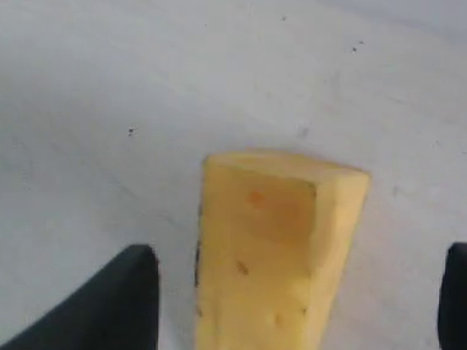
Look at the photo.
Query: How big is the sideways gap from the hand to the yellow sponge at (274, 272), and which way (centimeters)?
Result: 0.6 centimetres left or so.
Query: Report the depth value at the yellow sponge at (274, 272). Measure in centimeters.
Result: I'd say 15.2 centimetres.
